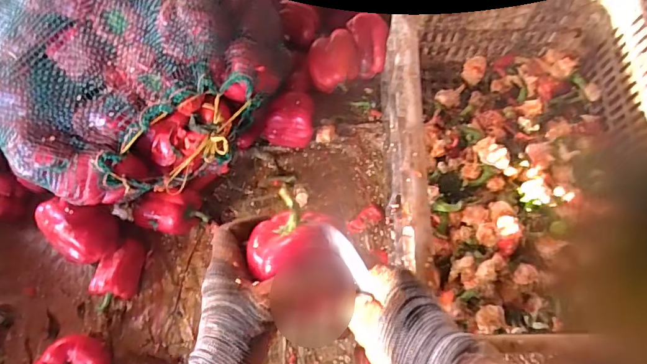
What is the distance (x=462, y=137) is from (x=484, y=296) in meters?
0.251

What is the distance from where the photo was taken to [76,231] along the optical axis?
2.228ft

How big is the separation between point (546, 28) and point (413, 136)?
1.435 feet

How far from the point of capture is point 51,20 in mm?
628

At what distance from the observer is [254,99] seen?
27.37 inches

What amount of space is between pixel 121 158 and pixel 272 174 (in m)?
0.258

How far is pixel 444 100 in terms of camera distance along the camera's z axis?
78.7 cm

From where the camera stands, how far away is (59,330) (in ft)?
2.456

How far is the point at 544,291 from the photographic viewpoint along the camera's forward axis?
2.189 feet

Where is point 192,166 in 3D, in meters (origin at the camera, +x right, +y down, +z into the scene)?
(-0.198, -0.024, 0.695)

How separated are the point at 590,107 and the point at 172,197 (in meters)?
0.692

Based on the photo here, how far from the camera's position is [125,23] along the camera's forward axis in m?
0.640

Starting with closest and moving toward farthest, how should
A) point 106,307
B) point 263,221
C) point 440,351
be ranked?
point 440,351 → point 263,221 → point 106,307

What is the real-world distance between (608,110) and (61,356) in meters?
0.888

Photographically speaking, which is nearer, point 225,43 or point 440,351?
point 440,351

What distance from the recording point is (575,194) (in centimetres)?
66.1

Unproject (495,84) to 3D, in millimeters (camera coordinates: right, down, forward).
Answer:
(306, -174, 813)

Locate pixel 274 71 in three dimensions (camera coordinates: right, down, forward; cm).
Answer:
(-7.7, -17.2, 71.7)

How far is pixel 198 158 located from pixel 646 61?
0.642 meters

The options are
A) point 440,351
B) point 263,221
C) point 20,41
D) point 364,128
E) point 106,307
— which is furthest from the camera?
point 364,128

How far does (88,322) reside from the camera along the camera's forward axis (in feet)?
2.381

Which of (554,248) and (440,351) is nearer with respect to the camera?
(440,351)

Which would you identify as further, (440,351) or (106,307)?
(106,307)
